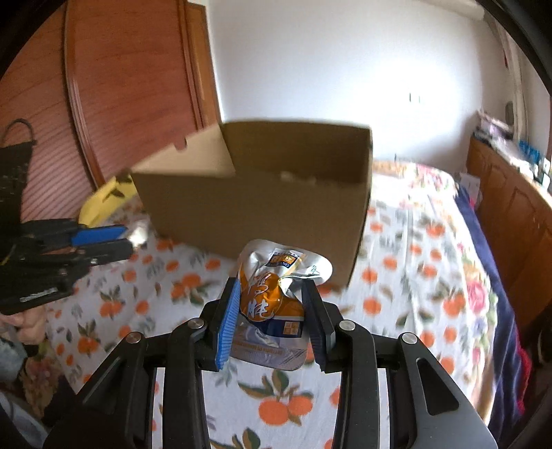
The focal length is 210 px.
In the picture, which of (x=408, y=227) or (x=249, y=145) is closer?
(x=408, y=227)

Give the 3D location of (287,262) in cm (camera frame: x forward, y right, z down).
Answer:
(12.3, 1.0, 2.0)

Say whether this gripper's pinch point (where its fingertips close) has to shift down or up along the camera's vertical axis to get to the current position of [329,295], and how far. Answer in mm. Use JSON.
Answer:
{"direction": "down", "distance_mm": 34}

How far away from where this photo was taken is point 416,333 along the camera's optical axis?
156 mm

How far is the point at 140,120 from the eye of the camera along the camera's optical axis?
738mm

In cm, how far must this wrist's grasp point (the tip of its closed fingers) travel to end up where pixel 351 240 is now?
8.0

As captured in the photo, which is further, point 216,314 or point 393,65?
point 393,65

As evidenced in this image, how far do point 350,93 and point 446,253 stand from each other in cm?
177.6

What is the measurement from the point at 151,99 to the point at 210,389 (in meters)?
1.095

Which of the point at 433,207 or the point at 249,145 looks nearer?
the point at 249,145

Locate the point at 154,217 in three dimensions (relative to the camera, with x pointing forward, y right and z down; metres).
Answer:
(0.288, -0.176, -0.017)

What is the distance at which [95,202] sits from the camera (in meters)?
0.533

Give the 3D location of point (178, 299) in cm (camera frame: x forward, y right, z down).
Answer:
(22.4, -10.8, 8.3)

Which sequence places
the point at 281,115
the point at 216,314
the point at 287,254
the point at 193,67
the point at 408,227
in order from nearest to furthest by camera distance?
the point at 216,314
the point at 287,254
the point at 408,227
the point at 193,67
the point at 281,115

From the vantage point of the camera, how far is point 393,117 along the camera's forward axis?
143.1 cm

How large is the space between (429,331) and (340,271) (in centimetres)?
12.2

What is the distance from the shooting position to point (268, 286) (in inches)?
4.38

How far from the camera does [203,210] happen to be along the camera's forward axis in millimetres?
220

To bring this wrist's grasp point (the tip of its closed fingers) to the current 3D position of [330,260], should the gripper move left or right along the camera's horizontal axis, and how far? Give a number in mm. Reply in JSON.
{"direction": "right", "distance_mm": 54}

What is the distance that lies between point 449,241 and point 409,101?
1751 mm

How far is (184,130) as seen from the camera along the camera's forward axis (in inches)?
39.70

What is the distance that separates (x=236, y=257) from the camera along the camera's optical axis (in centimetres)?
25.6

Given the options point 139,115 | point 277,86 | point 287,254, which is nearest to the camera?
point 287,254

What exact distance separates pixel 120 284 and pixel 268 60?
207.0 centimetres

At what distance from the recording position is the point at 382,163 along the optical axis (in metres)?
1.032

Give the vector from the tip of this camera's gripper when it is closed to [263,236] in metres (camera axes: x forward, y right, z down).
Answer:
(0.079, -0.008, -0.029)

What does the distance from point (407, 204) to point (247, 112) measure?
1.803 meters
